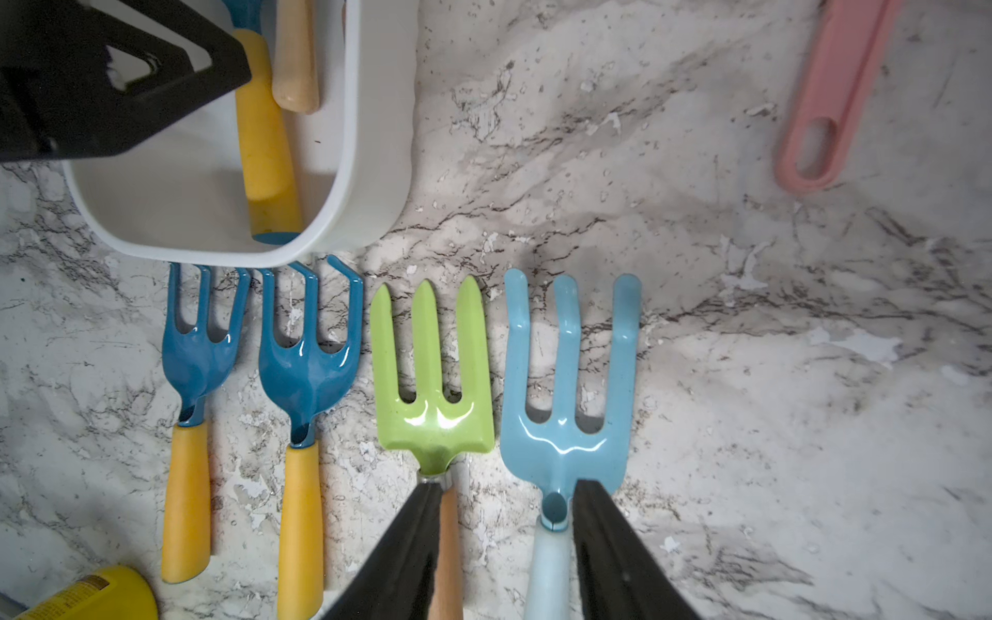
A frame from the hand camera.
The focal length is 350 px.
tool tip to the pink brush at pixel x=827, y=107, distance please 189 mm
How far forward until the jaws are level with the light blue rake at pixel x=569, y=409? 71 mm
The distance from the gripper fingertips to the lime rake at pixel x=435, y=386 is what? 102 mm
The light blue rake at pixel x=569, y=409, relative to the gripper: left side or right side? right
